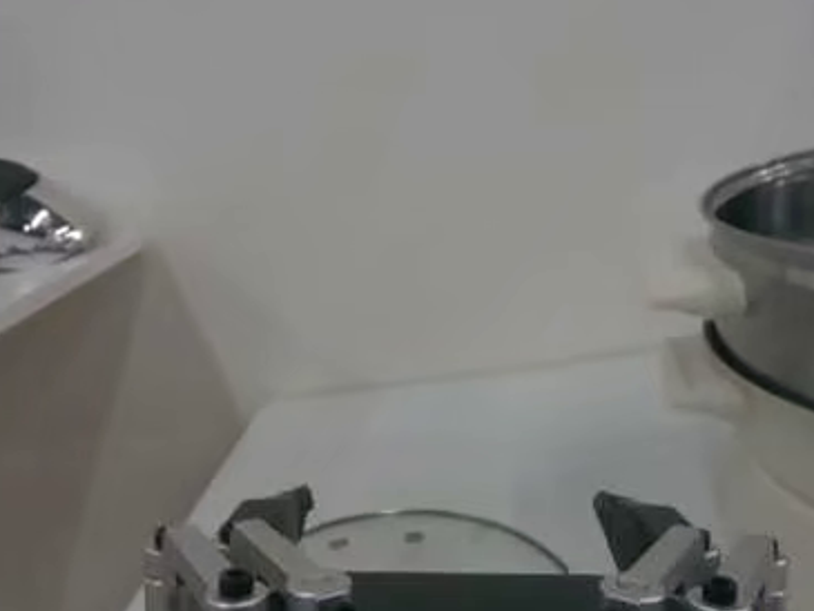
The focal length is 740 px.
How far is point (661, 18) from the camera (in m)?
0.65
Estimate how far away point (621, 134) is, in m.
0.69
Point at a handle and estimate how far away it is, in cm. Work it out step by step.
Position in the image: (701, 291)
Endpoints: (671, 268), (743, 308)
Size in pixels = √((743 − 671)² + (308 − 268)²) = 82 px
Physical size ≈ 4.2 cm
Depth = focal length × physical size / size in pixels = 740 × 4.2 / 82 = 37.9 cm
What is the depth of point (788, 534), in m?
0.37
